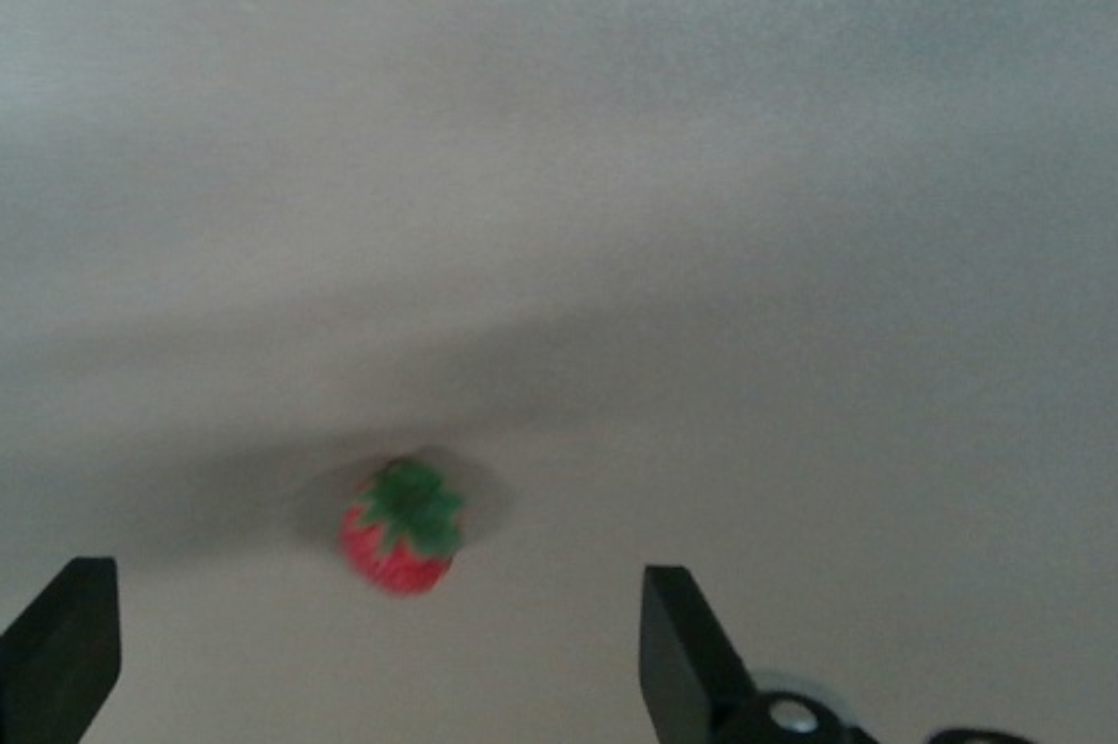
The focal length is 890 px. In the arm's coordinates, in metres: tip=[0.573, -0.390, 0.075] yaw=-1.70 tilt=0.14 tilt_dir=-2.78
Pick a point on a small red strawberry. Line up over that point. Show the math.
Small red strawberry: pixel (400, 522)
Spot straight below the gripper: (378, 447)
Gap right in the image ~ 0.004 m
Gap up in the image ~ -0.011 m
Image right, in the arm's axes = (cos(yaw), sin(yaw)) = (cos(-1.70), sin(-1.70)) = (-0.129, -0.992)
Image up, in the arm's axes = (-sin(yaw), cos(yaw)) = (0.992, -0.129)
Move = gap right * image right + gap up * image up = 0.004 * (-0.129, -0.992) + (-0.011) * (0.992, -0.129) = (-0.011, -0.003) m
New position = tip + move = (0.573, -0.390) + (-0.011, -0.003) = (0.562, -0.393) m
Distance to move = sqrt((-0.011)**2 + (-0.003)**2) = 0.011 m
Lined up already (within 0.02 m)? 0.011 < 0.02, so yes
